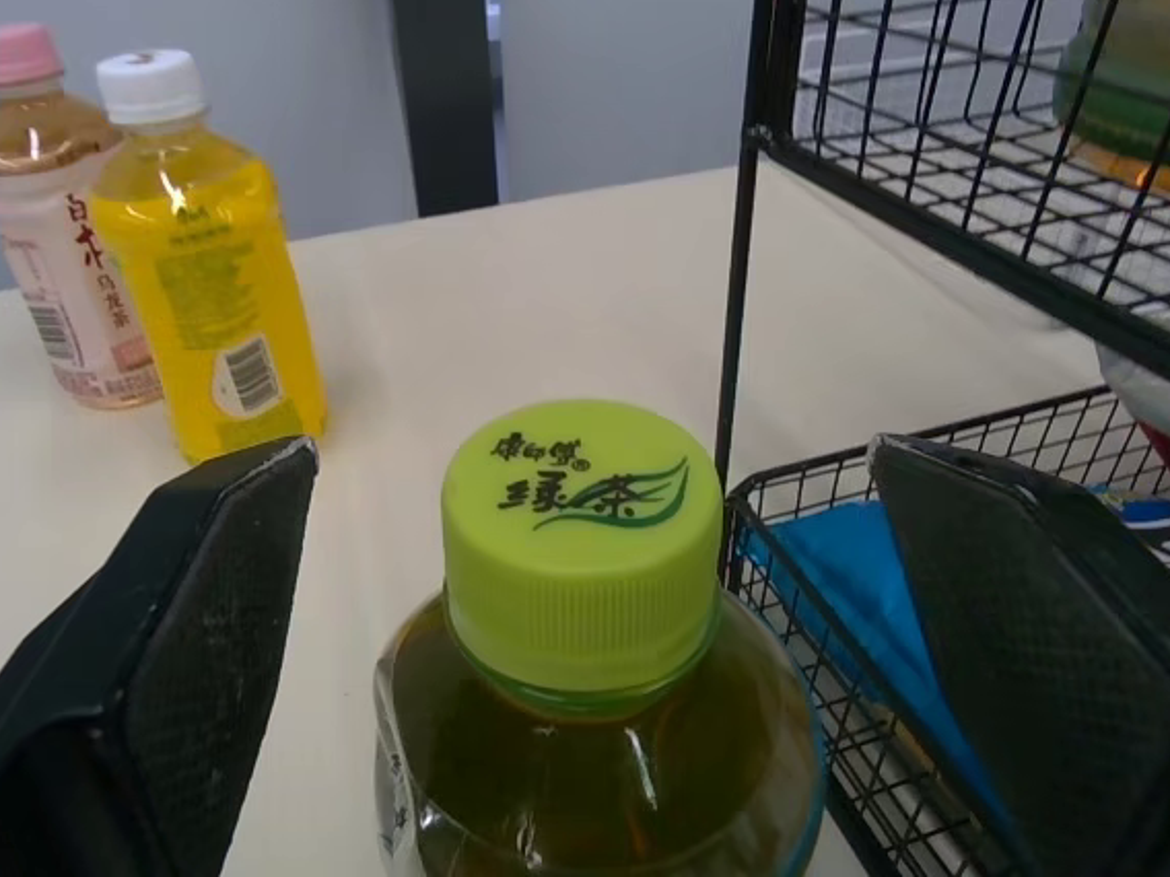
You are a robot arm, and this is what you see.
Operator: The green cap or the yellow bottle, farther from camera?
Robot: The yellow bottle
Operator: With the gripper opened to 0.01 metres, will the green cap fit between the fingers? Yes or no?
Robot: No
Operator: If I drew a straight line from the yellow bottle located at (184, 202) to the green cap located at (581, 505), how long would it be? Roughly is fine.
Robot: 0.22 metres
